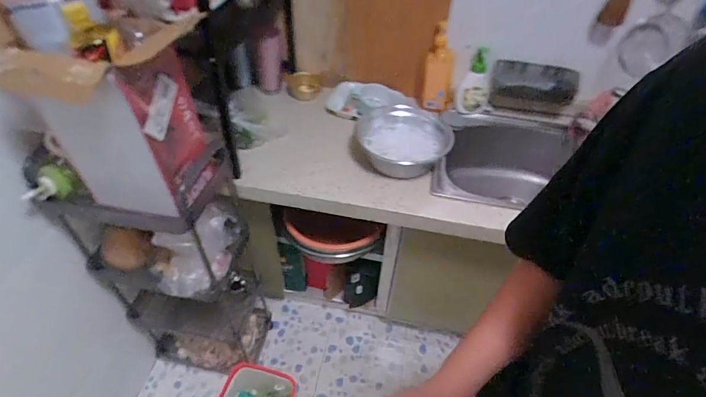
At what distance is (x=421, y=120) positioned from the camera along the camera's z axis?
1101 mm

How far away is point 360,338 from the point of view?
5.048ft

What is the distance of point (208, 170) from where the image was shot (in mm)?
876

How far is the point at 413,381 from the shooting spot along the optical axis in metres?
1.430

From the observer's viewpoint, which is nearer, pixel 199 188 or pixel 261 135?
pixel 199 188

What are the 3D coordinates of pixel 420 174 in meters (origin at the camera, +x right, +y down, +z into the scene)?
(0.175, -0.062, 1.009)

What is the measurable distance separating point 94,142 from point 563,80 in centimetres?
115.8

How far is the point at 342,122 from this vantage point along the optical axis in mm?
1180

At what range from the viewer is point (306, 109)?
126.9 centimetres

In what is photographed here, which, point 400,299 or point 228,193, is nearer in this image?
point 228,193

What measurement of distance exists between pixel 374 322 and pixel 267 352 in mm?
427

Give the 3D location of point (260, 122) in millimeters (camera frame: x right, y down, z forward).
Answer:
(-261, -213, 1101)

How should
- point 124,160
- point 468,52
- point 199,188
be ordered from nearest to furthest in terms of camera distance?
point 124,160 → point 199,188 → point 468,52

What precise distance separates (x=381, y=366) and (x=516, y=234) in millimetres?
1153

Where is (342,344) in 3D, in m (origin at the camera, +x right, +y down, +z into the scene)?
(-0.040, 0.570, 1.524)

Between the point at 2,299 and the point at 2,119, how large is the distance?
492 millimetres

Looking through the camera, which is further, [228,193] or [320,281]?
[320,281]

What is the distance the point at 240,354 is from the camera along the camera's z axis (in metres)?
1.399

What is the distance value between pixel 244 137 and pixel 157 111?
0.386m

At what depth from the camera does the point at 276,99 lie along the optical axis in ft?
4.097

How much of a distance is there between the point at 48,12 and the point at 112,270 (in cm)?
69.8

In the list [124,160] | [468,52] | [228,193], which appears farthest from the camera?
[468,52]

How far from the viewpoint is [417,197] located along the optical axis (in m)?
0.964
